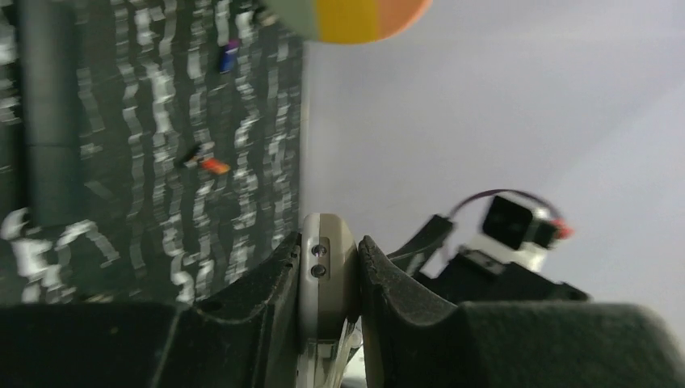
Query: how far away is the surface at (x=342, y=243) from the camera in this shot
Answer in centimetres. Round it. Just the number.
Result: 12
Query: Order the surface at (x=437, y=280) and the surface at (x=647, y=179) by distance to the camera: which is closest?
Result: surface at (x=437, y=280)
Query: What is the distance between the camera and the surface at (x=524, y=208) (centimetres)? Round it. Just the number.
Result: 29
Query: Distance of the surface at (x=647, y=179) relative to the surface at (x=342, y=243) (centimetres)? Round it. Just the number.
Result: 75
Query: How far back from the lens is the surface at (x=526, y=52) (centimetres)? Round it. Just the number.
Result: 65
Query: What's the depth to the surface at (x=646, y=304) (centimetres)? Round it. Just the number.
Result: 66
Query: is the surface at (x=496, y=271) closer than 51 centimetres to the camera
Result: Yes.
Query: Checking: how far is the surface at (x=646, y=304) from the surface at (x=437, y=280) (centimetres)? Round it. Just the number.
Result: 63
